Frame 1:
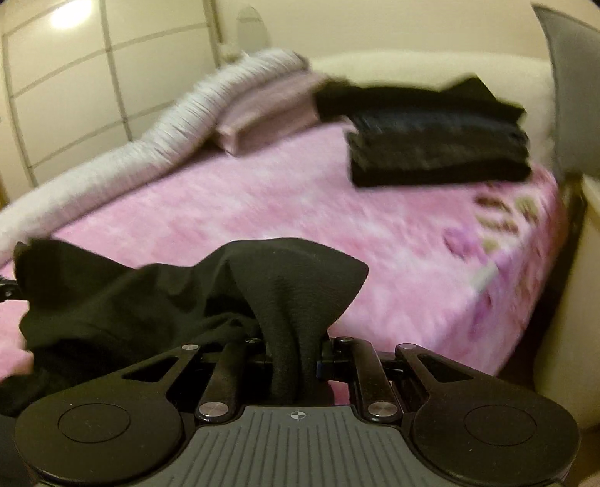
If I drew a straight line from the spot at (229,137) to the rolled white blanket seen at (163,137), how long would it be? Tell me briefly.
That's roughly 21.8 cm.
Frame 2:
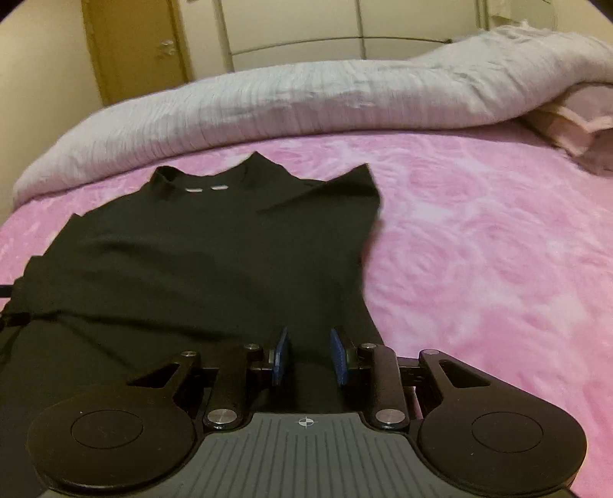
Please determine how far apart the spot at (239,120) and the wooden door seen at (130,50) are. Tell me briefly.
It's about 195.7 cm.
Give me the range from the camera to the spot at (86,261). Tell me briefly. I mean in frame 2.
Roughly 24.8 cm from the viewpoint.
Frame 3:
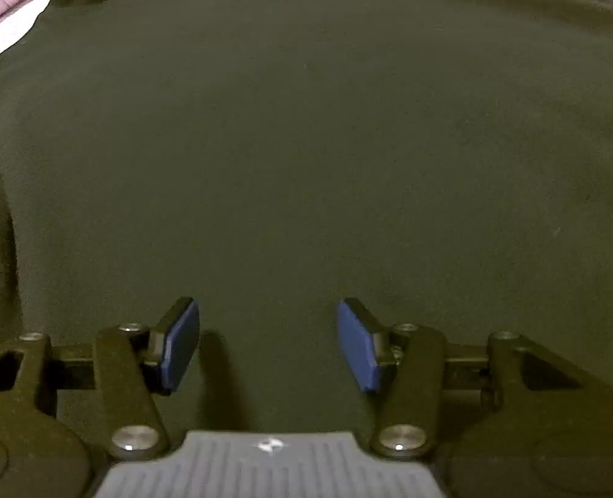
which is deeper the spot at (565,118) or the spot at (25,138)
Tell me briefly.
The spot at (25,138) is the farther one.
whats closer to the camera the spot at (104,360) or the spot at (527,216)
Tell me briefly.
It looks like the spot at (104,360) is nearer.
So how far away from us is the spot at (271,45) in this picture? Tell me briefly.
I'd say 26.2 cm.
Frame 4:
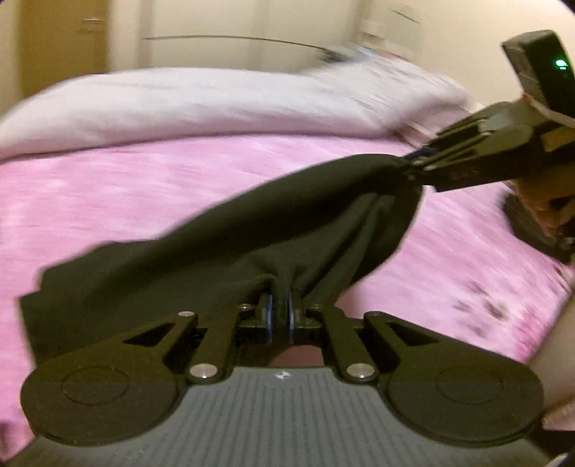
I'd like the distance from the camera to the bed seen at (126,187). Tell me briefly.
Approximately 58.9 cm.
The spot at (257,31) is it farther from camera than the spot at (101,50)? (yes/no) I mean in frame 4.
Yes.
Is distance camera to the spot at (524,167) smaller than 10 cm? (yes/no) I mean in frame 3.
No.
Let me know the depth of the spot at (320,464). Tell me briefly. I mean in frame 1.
Depth: 4.0 cm.
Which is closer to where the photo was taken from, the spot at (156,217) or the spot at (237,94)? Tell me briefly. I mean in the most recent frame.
I'd say the spot at (156,217).
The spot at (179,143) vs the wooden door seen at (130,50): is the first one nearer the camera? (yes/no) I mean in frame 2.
Yes.
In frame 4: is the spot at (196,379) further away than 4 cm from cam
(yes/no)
Yes.
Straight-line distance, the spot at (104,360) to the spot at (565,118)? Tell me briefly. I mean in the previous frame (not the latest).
Somewhere around 21.9 cm.
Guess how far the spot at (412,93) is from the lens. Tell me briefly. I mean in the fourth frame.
About 90.2 cm from the camera.
